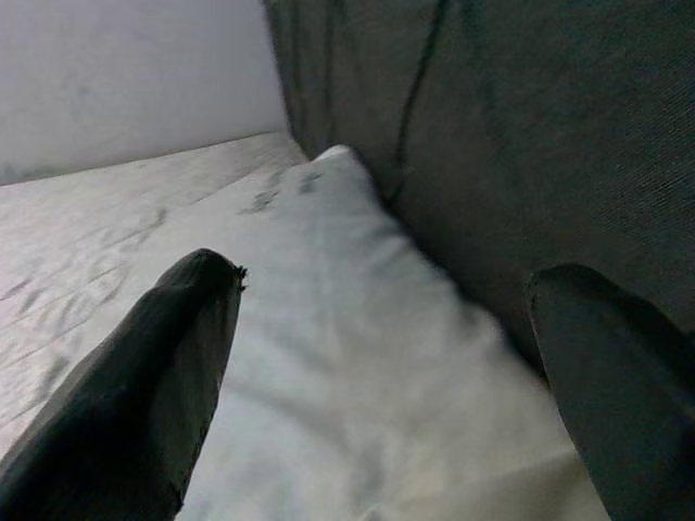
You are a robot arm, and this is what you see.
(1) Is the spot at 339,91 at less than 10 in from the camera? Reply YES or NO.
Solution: NO.
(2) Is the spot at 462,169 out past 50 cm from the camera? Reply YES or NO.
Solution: NO.
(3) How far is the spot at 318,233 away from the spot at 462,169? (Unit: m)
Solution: 0.116
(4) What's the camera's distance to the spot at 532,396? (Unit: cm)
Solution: 20.5
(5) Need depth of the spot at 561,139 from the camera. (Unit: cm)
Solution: 21.0
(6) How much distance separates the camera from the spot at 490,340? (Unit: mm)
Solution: 246
